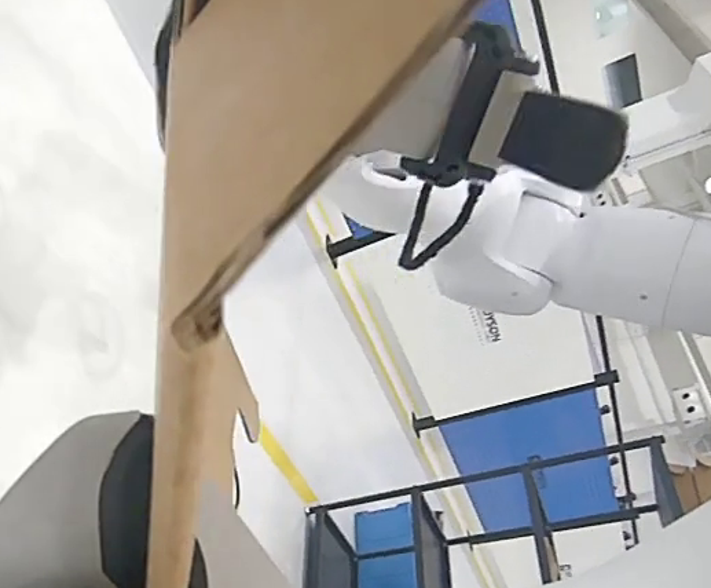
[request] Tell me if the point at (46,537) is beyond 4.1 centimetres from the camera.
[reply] yep
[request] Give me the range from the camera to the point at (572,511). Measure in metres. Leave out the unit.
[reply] 2.97
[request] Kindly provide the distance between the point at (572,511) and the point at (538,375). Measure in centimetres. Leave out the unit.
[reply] 118
